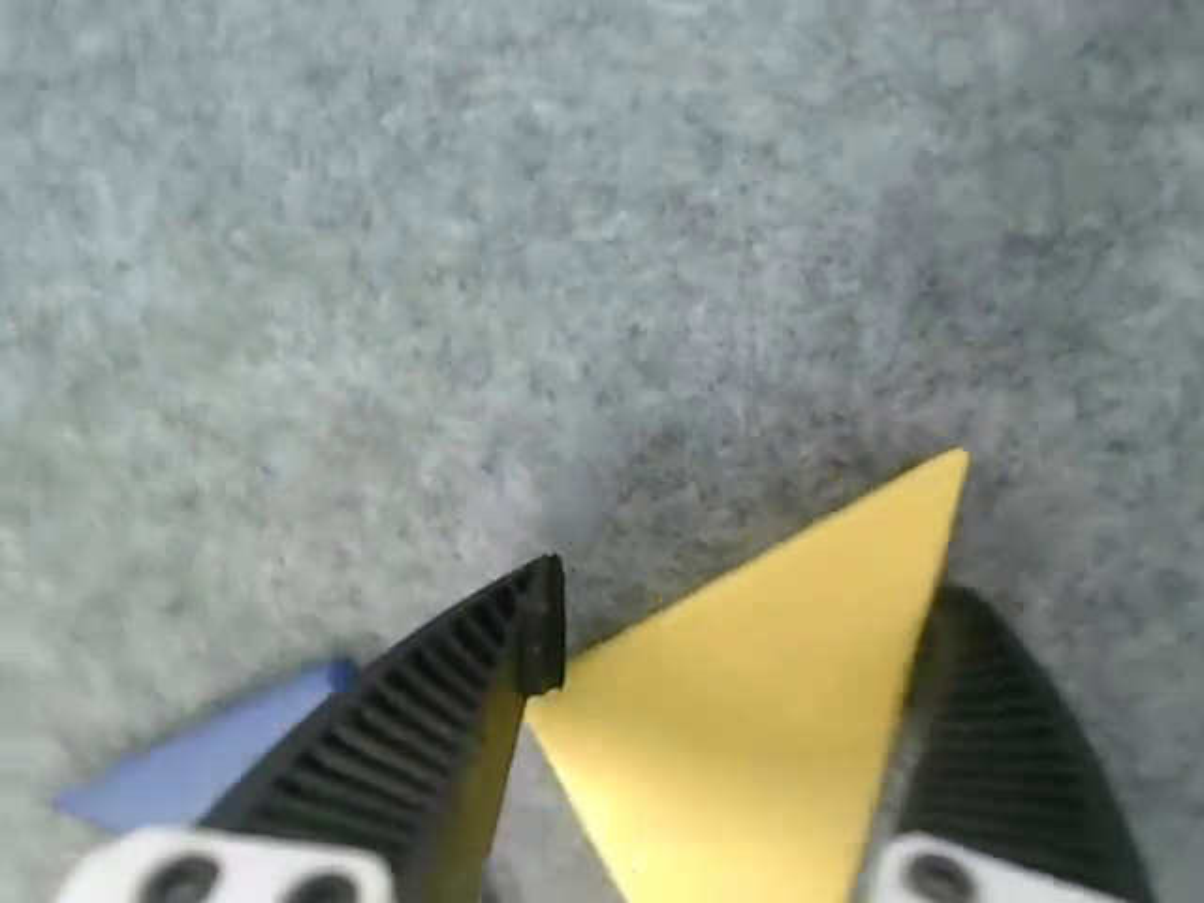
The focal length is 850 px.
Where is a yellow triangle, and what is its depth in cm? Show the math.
Location: (717, 742)
Opposite edges: (735, 571), (872, 814)
Size in pixels = sqrt((872 - 735)**2 + (814 - 571)**2) = 279 px
Real size ~ 3.5 cm
Distance = focal length * real size / size in pixels = 850 * 3.5 / 279 = 10.7 cm
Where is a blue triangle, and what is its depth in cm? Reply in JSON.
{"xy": [170, 781], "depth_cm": 12.1}
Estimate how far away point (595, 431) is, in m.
0.121
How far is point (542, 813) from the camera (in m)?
0.123
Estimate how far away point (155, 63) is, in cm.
13.0
